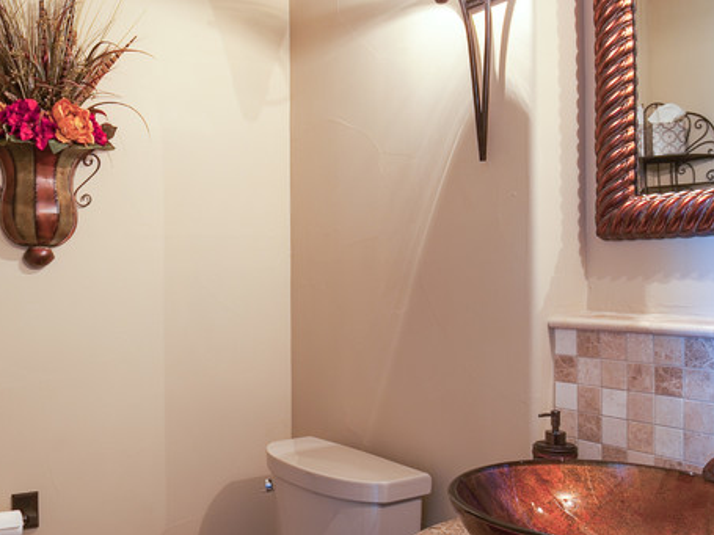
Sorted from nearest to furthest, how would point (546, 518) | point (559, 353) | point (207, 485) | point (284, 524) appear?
1. point (546, 518)
2. point (559, 353)
3. point (284, 524)
4. point (207, 485)

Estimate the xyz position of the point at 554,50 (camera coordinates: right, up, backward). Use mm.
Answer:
(362, 406, -1462)

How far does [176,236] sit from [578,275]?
1091 mm

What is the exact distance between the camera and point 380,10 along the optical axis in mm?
1913

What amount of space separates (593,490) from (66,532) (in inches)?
52.9

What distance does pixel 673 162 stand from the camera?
131 centimetres

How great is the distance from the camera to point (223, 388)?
2.09 meters

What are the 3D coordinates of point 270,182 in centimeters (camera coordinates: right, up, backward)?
(-27, 26, -221)

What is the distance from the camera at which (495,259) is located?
60.1 inches

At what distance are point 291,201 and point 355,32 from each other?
1.74ft

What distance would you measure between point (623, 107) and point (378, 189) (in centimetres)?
67

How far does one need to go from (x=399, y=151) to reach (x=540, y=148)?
0.46 metres

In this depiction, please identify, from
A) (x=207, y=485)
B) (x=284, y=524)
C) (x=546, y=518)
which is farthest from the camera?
(x=207, y=485)

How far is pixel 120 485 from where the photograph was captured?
6.17 feet

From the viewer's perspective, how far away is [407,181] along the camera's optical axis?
5.88 feet

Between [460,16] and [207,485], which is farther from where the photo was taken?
[207,485]

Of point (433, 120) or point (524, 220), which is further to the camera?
point (433, 120)

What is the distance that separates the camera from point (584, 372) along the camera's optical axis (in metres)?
1.38

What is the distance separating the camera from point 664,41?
1325 mm

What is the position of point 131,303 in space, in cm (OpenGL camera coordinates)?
(-63, -10, -193)

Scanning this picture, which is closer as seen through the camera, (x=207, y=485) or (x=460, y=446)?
(x=460, y=446)

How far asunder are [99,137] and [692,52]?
128cm

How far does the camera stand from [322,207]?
210cm
